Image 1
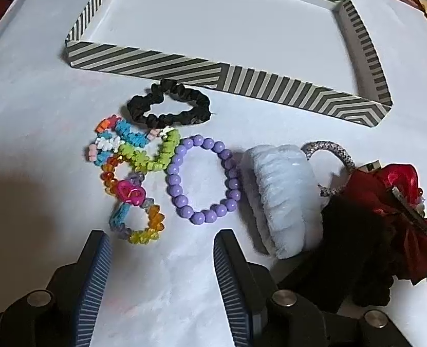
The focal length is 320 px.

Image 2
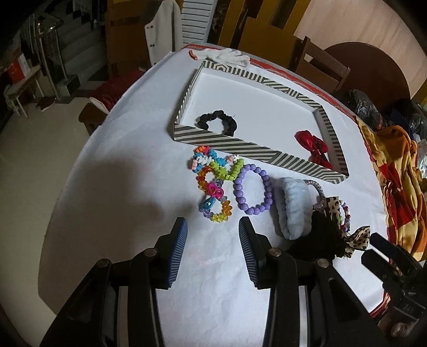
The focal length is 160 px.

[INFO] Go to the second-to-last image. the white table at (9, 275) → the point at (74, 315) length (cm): 16.3
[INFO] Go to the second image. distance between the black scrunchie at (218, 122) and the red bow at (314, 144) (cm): 19.9
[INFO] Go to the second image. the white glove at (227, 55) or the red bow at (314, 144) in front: red bow
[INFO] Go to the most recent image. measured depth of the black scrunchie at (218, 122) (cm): 26.0
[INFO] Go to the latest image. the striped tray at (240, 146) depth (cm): 22.0
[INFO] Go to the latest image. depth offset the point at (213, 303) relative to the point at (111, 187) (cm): -3.2
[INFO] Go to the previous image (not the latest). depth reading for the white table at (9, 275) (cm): 18.4
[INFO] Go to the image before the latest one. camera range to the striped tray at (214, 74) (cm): 27.2
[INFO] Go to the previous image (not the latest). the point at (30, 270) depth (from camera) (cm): 19.0
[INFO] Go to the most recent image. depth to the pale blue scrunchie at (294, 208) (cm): 18.6
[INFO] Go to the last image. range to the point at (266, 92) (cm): 34.8
